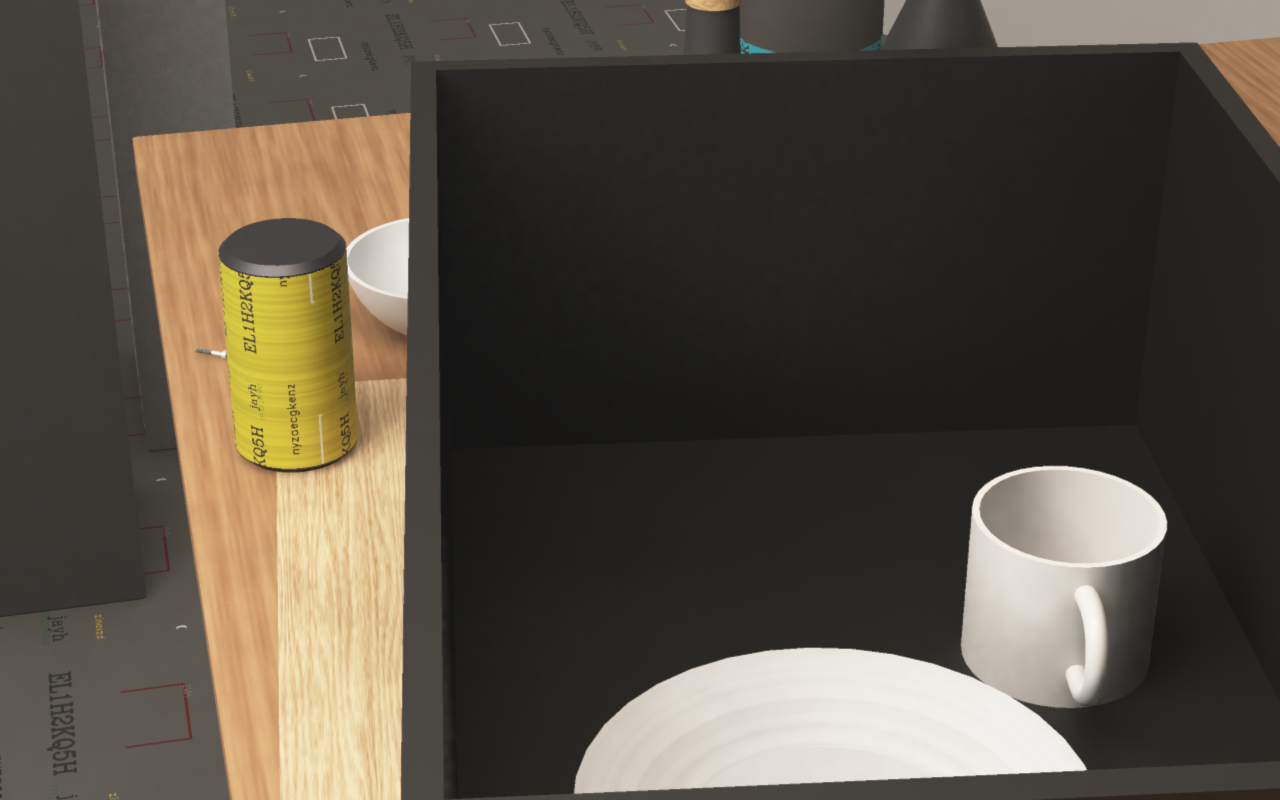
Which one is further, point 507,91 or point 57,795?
point 57,795

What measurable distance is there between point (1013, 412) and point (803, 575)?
0.19m

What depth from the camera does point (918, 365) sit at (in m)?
1.30

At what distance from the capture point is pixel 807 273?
126.4 centimetres

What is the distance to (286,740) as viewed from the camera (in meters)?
1.08

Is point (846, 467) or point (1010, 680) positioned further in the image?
point (846, 467)

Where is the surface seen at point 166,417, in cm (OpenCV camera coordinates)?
(-57.2, 2.1, 291.5)

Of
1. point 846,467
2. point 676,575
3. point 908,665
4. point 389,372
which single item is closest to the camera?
point 908,665

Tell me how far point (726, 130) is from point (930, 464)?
214 millimetres

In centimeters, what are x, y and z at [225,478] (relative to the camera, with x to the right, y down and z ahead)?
(-22.0, 4.2, 127.8)

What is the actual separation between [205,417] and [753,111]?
356 mm

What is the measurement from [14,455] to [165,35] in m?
0.51

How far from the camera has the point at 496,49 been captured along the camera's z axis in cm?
414.0

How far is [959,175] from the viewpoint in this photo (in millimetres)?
1244

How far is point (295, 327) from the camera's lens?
1237 mm

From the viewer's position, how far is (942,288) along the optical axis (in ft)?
4.18

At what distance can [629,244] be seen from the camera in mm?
1248
